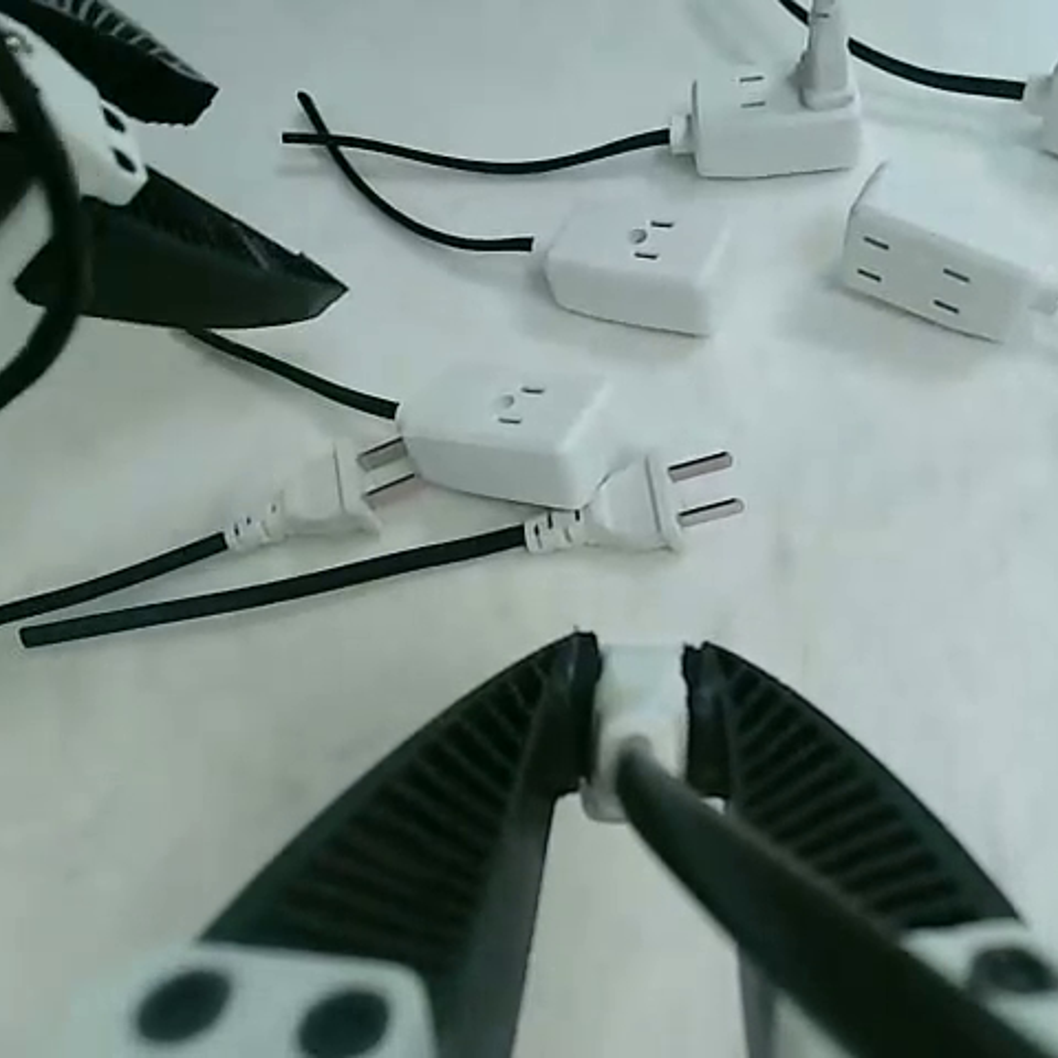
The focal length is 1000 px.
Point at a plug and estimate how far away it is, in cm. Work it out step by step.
Location: (624, 263)
Edge pixels: (540, 246), (721, 273)
Apparent span = √((721 − 540)² + (273 − 246)²) = 183 px
Real span ≈ 4.9 cm
Depth = focal length × real span / apparent span = 1000 × 4.9 / 183 = 26.8 cm
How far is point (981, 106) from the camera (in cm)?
28.4
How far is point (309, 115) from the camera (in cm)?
32.3
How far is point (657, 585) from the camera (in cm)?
22.9
